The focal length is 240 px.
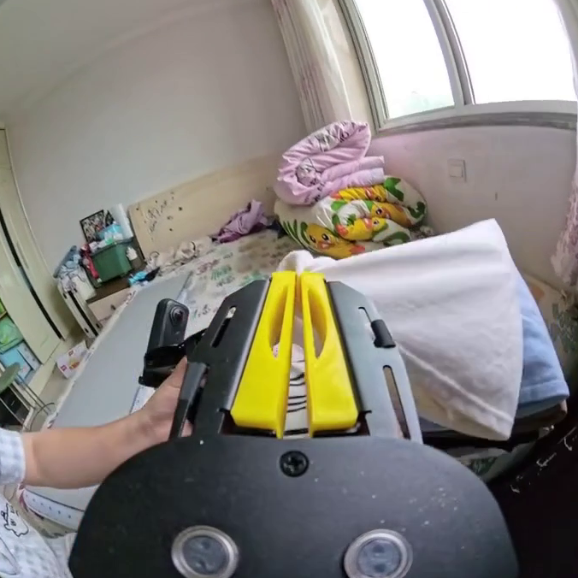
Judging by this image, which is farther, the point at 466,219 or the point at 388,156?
the point at 388,156

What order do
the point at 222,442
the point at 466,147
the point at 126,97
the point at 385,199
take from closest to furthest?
the point at 222,442 < the point at 466,147 < the point at 385,199 < the point at 126,97

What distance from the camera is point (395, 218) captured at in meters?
1.061

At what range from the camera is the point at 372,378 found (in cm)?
6.9

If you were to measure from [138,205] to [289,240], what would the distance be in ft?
5.195

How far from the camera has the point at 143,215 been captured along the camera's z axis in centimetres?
203.0

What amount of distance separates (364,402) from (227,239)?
198.1cm

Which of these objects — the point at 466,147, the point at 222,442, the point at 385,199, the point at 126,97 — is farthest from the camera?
the point at 126,97

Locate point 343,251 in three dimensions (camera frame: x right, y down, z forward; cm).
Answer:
(24.4, -16.8, 106.2)

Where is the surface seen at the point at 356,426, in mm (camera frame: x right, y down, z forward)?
(19, 39, 61)

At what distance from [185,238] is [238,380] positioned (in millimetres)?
2390

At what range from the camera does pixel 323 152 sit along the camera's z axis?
3.095 ft

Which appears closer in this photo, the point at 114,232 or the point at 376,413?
the point at 376,413

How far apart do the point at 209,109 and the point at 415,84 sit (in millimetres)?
1687

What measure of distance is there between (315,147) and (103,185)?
7.184 ft

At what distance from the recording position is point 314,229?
3.404ft

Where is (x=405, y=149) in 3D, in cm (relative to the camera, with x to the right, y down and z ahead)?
(62.3, -75.1, 107.5)

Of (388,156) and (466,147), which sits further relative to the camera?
(388,156)

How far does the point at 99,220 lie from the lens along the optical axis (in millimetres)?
1933

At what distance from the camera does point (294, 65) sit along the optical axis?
1425 millimetres

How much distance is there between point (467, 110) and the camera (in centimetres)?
62.2

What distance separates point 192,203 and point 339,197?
161.4cm

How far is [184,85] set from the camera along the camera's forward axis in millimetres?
1592
